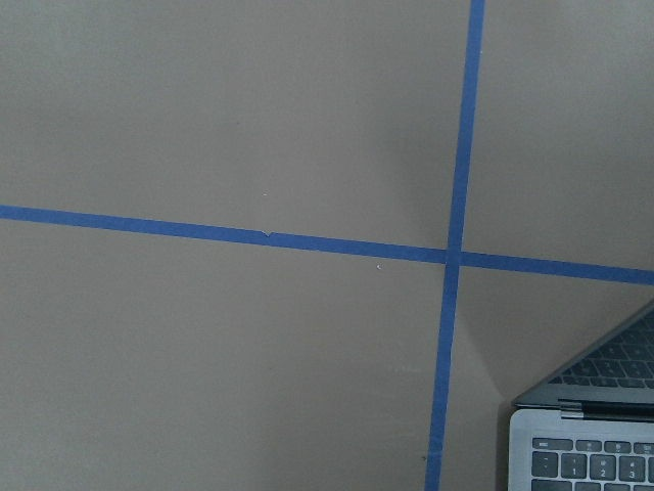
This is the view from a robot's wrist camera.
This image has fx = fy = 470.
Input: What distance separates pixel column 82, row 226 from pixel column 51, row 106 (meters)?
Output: They're about 0.095 m apart.
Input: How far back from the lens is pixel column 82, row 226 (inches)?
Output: Approximately 13.9 in.
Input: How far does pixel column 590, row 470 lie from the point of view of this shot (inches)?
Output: About 12.4 in.
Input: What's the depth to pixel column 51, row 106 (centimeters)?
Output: Maybe 35.8 cm.
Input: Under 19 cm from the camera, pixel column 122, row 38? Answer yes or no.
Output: no
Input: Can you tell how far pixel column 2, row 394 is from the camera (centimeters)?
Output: 35.1 cm from the camera.
